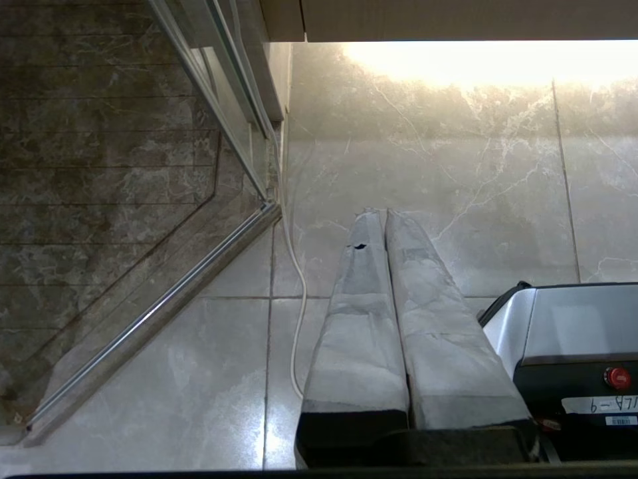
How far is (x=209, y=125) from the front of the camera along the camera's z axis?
0.890 metres

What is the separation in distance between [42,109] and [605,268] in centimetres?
117.6

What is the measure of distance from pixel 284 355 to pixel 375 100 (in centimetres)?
55.4

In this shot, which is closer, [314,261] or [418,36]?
[418,36]

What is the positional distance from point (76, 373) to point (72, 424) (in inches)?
3.70

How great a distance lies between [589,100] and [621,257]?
1.121ft

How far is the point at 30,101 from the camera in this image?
3.095ft

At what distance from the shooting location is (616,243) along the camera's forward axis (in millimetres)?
799

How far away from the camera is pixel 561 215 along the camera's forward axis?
2.696ft

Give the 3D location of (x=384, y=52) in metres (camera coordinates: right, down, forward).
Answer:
(0.145, -0.408, 0.945)

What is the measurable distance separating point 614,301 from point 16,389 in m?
0.978

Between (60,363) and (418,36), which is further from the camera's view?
(60,363)

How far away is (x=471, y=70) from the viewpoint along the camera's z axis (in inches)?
36.27

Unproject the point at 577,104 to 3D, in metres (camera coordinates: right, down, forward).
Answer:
(0.546, -0.284, 0.882)

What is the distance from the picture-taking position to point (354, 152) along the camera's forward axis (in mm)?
889

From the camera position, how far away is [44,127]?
0.924 m

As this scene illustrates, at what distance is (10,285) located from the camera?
2.757 feet

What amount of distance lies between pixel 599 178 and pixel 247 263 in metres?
0.722

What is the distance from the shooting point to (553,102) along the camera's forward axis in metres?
0.888

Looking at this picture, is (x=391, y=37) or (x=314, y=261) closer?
(x=391, y=37)

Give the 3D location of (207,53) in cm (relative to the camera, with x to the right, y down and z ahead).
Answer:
(-12.1, -20.3, 48.4)
